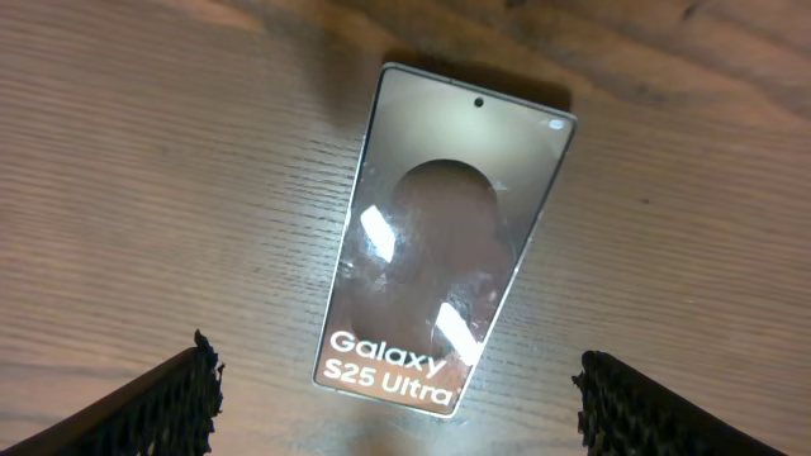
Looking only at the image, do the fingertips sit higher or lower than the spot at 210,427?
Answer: In the image, the fingertips appear higher than the spot at 210,427.
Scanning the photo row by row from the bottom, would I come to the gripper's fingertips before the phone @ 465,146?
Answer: Yes.
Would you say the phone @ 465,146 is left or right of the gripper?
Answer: My answer: right.
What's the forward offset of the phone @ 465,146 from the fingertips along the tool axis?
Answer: 8.4 cm or so.
